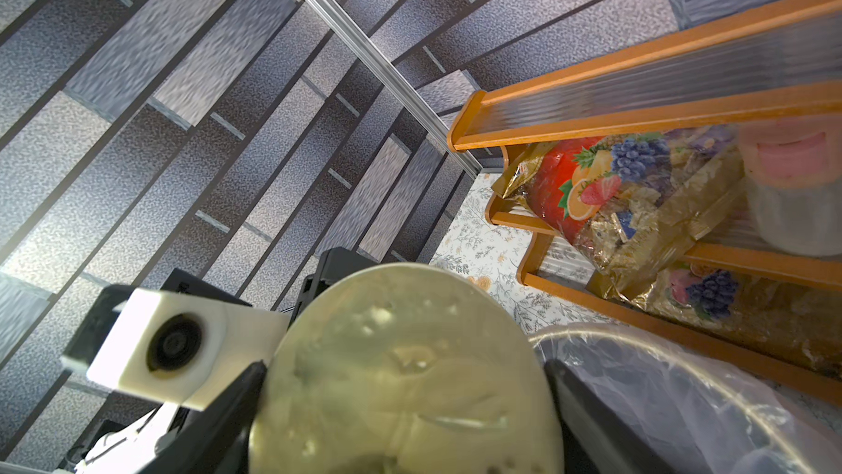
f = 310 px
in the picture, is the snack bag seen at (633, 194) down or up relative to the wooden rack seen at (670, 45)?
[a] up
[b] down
b
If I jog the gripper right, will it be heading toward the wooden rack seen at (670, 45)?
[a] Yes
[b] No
a
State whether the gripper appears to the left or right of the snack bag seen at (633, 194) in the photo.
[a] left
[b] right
a
